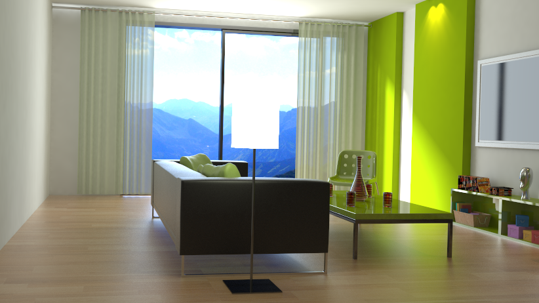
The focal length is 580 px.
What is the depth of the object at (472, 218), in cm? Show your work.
Edge pixels: (454, 217), (490, 220)
Real size ≈ 37.7 cm
Size in pixels = √((490 - 454)² + (220 - 217)²) = 36 px
Distance from the camera = focal length × real size / size in pixels = 580 × 37.7 / 36 = 607.4 cm
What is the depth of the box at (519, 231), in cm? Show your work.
Edge pixels: (507, 226), (533, 228)
Real size ≈ 24.6 cm
Size in pixels = √((533 - 507)² + (228 - 226)²) = 26 px
Distance from the camera = focal length × real size / size in pixels = 580 × 24.6 / 26 = 548.8 cm
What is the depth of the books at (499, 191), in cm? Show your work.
Edge pixels: (489, 190), (512, 192)
Real size ≈ 22.3 cm
Size in pixels = √((512 - 489)² + (192 - 190)²) = 23 px
Distance from the camera = focal length × real size / size in pixels = 580 × 22.3 / 23 = 562.3 cm
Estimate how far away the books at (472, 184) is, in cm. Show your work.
Edge pixels: (458, 182), (490, 185)
Real size ≈ 33.9 cm
Size in pixels = √((490 - 458)² + (185 - 182)²) = 32 px
Distance from the camera = focal length × real size / size in pixels = 580 × 33.9 / 32 = 614.4 cm
